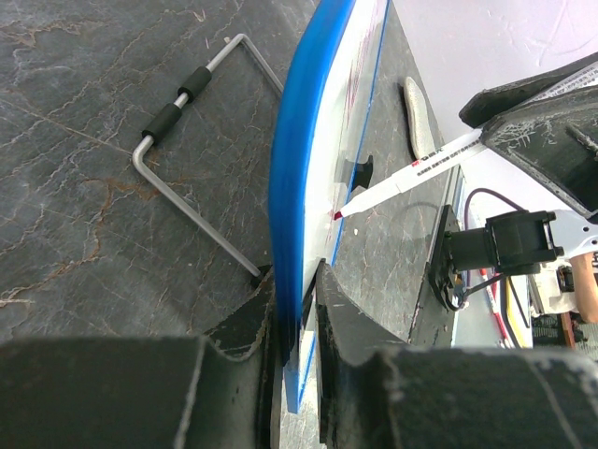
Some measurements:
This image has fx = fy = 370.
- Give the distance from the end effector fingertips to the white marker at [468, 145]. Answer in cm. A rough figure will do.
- around 9 centimetres
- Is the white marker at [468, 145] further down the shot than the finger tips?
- no
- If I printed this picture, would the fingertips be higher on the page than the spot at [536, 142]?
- no
